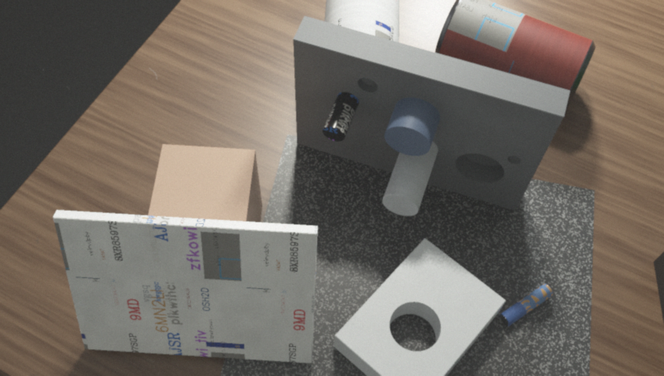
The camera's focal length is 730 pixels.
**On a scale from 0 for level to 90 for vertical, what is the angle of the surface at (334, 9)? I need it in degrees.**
48

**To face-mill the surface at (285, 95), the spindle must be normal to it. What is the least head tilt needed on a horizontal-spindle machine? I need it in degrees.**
90

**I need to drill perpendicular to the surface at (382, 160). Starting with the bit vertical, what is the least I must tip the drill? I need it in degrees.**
90

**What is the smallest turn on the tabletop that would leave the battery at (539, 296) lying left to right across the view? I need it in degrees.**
34

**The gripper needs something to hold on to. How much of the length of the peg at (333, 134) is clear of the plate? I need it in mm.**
33

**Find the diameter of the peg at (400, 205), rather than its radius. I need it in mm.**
27

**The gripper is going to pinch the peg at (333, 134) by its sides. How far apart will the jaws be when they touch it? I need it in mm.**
17

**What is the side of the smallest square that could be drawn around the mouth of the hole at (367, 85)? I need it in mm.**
15

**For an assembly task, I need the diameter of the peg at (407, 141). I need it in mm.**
34

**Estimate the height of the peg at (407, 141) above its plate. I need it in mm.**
26

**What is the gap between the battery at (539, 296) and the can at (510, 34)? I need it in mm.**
154

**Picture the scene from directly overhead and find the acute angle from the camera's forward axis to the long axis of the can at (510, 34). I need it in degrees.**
65

